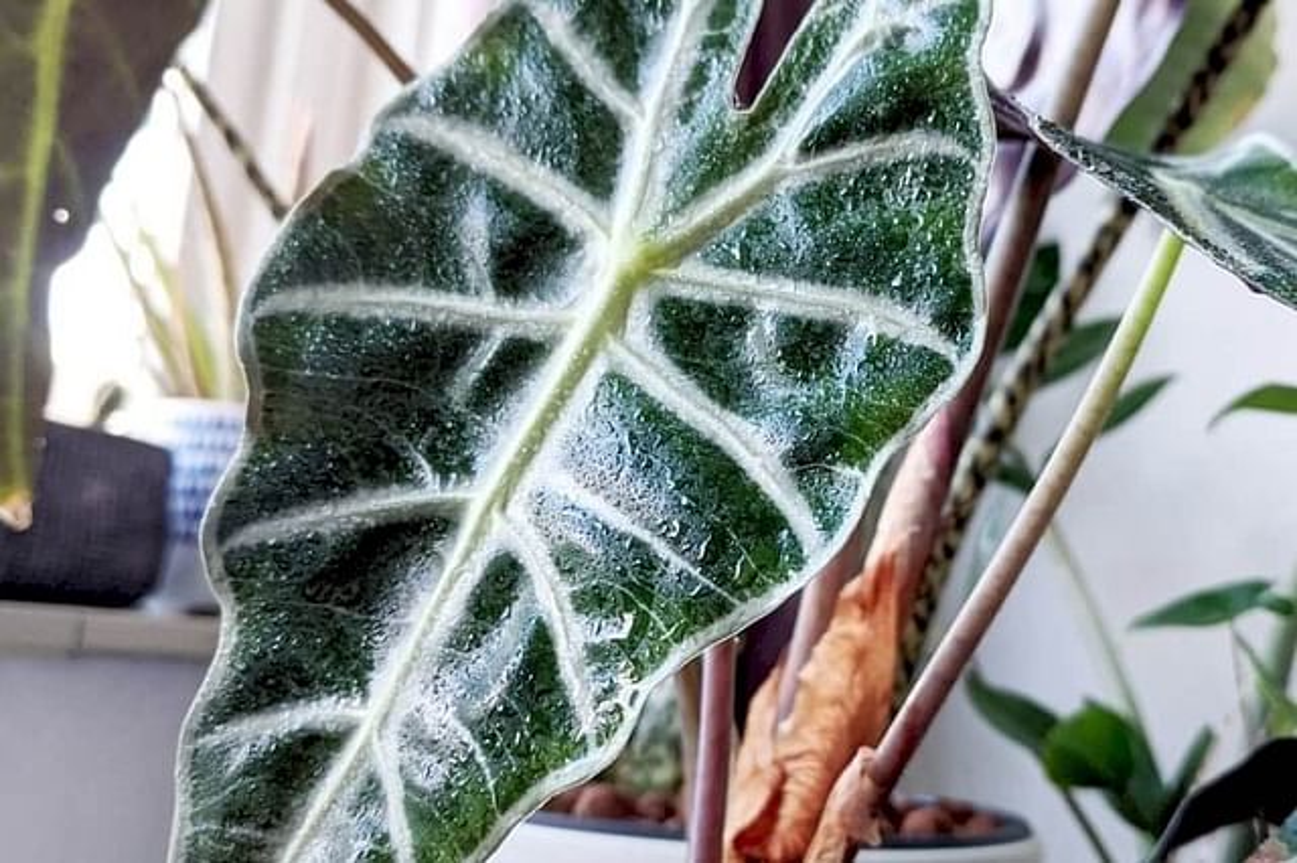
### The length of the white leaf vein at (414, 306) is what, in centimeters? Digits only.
9.9

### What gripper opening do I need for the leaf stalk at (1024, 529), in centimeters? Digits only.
0.9

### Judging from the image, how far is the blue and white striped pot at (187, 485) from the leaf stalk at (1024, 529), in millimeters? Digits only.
509

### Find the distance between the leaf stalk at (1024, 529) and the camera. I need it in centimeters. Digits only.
73.3

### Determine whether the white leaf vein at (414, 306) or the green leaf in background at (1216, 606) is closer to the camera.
white leaf vein

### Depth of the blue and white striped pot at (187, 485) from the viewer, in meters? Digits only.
1.088

